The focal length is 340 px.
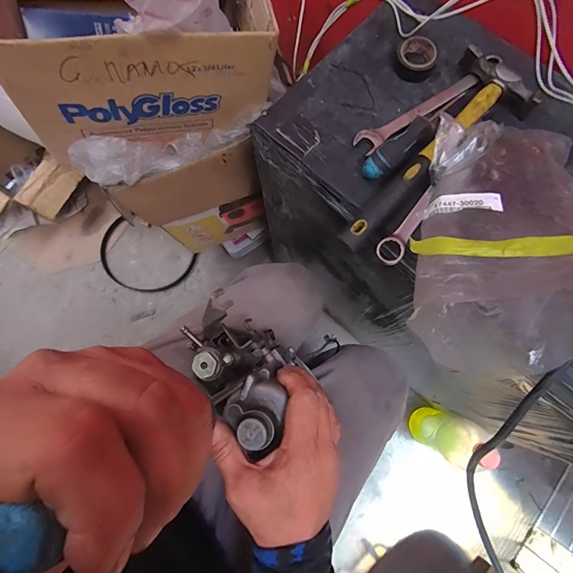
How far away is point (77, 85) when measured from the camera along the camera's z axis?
15.71 inches

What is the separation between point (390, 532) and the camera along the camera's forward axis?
823 mm

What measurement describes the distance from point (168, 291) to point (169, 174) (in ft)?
1.736

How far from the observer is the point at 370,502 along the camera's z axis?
850 mm

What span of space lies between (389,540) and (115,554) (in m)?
0.958

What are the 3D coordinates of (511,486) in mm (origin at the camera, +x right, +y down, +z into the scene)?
(556, 493, 829)

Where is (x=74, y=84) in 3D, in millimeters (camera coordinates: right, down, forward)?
(-251, -239, 396)

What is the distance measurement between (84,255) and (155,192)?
2.005ft

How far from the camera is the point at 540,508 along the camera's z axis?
2.638 feet

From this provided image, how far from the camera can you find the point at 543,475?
2.681 feet

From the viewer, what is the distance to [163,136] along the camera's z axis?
1.691 feet

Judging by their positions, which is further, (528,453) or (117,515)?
(528,453)

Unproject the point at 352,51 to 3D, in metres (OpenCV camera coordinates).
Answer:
(0.085, -0.300, 0.428)

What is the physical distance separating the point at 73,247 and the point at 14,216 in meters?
0.206

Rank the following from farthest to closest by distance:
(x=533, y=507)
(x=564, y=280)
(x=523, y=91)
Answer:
(x=533, y=507)
(x=523, y=91)
(x=564, y=280)

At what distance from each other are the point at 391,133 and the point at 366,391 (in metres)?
0.315

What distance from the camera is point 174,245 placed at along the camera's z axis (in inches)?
39.82

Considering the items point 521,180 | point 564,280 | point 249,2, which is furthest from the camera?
point 249,2

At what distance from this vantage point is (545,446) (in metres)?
0.485

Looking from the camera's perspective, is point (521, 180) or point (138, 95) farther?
point (138, 95)

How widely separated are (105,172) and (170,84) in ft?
0.482

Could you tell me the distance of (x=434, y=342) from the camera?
0.285 metres

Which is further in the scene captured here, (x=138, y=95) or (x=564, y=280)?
(x=138, y=95)
